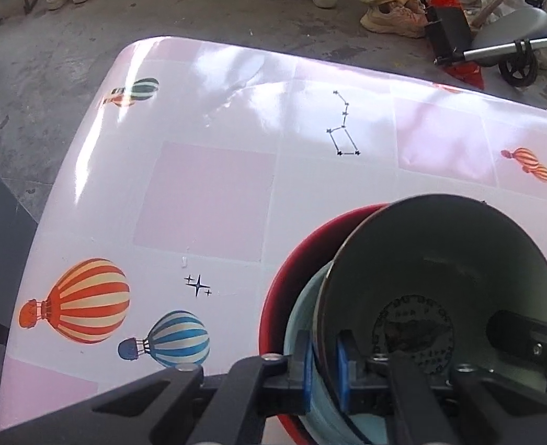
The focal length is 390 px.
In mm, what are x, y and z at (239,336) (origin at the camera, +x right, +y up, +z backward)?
(-24, -75, -252)

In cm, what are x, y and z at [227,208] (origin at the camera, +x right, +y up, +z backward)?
(-3.5, 1.1, -29.8)

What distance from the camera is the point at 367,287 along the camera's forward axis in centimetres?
15.9

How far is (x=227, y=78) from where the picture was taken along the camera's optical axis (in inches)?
14.45

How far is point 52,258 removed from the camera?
0.271 meters

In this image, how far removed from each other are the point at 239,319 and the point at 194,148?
5.89 inches

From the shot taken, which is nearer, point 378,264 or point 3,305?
point 378,264

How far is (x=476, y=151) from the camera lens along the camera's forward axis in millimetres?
344

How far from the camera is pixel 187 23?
121.8cm

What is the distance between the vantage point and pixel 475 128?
358 mm

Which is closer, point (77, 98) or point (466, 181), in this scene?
point (466, 181)

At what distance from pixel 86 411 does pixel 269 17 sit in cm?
140.2

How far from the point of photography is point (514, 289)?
15.3 cm

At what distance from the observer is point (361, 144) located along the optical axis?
336 millimetres

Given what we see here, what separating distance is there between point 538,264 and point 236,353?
0.615 feet

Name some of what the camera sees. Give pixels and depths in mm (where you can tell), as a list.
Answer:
- scooter [512,32]: 707 mm
- red bowl [309,252]
- dark bowl [451,268]: 170 mm
- light blue bowl [303,309]

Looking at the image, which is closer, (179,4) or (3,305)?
(3,305)

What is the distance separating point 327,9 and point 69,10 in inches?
41.26
